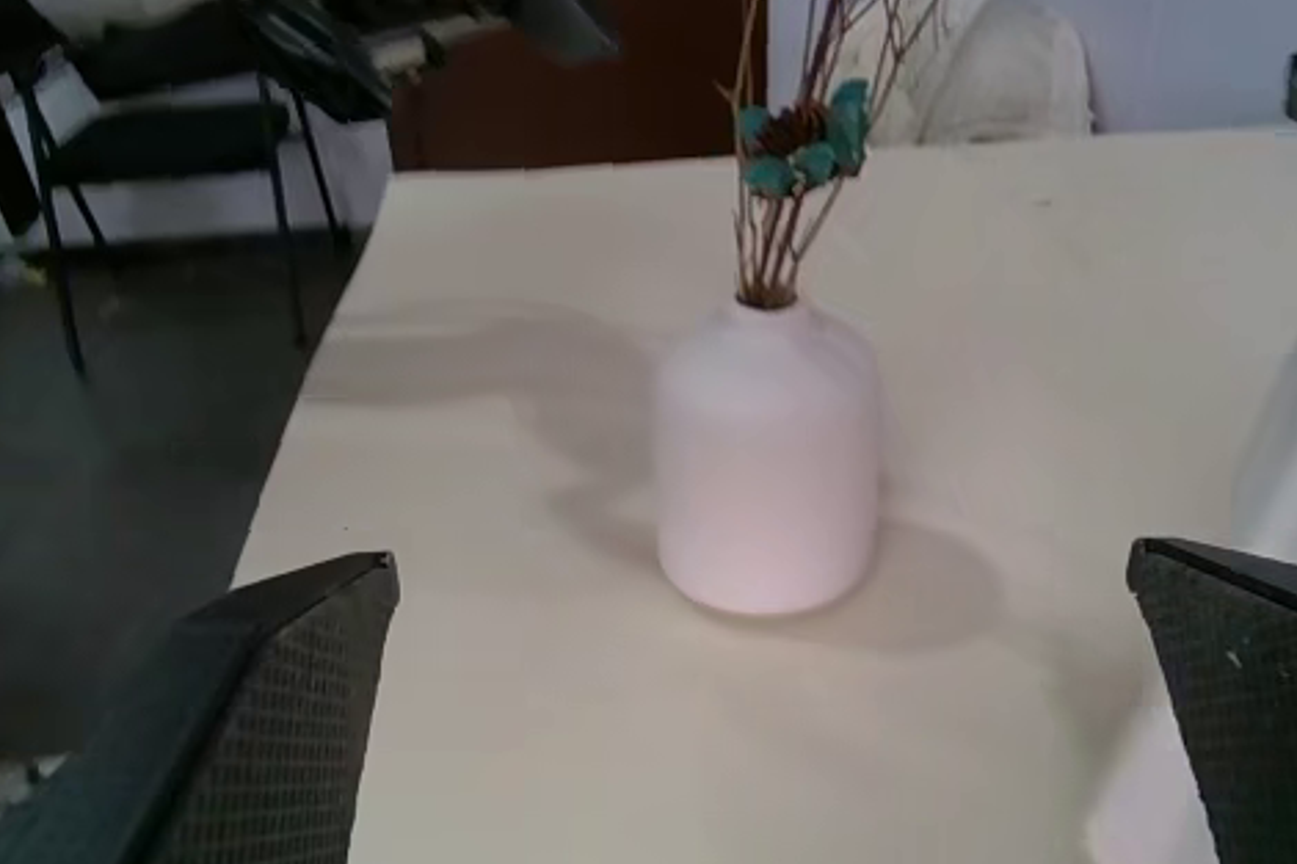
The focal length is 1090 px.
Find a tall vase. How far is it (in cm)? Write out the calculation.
Pixel: (765, 437)
Opposite edges: (768, 313), (768, 614)
Apparent span = 614 − 313 = 301 px
Actual span ≈ 9.0 cm
Depth = focal length × actual span ÷ apparent span = 1090 × 9.0 ÷ 301 = 32.6 cm
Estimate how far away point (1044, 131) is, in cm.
108.3
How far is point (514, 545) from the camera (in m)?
0.393
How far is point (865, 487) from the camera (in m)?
0.336
